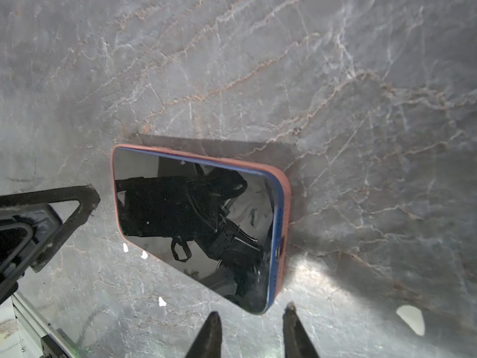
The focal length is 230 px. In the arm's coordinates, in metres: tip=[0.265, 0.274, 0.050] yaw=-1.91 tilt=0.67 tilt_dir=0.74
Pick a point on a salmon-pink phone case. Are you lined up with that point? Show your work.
Salmon-pink phone case: at (272, 173)
Where the gripper would land if lowered straight down: (280, 290)
Offset right in the image ≈ -0.004 m
Offset up in the image ≈ 0.057 m
Image right, in the arm's axes = (cos(yaw), sin(yaw)) = (cos(-1.91), sin(-1.91)) = (-0.333, -0.943)
Image up, in the arm's axes = (-sin(yaw), cos(yaw)) = (0.943, -0.333)
Move = offset right · image right + offset up · image up = -0.004 · (-0.333, -0.943) + 0.057 · (0.943, -0.333) = (0.055, -0.015) m
Goal = tip + move = (0.265, 0.274) + (0.055, -0.015) = (0.320, 0.259) m
Length of the move = √(0.055² + (-0.015)²) = 0.057 m
Lined up (within 0.02 m)? 0.057 ≥ 0.02, so no
